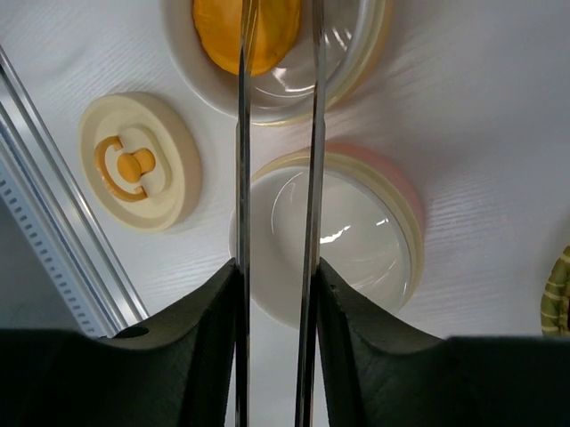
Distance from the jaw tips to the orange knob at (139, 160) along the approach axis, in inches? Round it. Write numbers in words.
five inches
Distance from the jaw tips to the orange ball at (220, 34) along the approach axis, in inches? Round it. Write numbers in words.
five inches
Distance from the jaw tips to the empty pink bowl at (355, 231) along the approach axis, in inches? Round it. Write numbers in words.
two inches
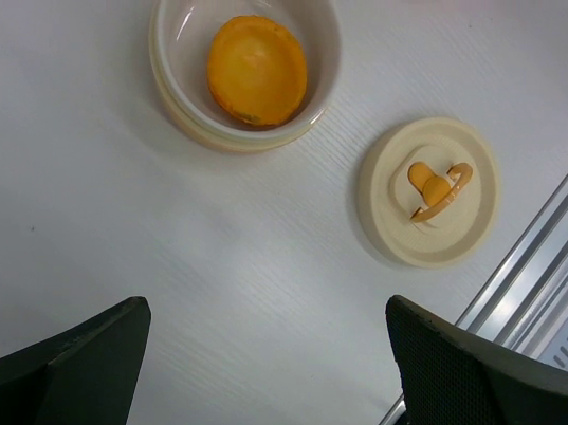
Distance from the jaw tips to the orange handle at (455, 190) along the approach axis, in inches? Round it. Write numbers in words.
six inches
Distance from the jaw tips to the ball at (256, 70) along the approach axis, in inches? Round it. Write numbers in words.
six inches
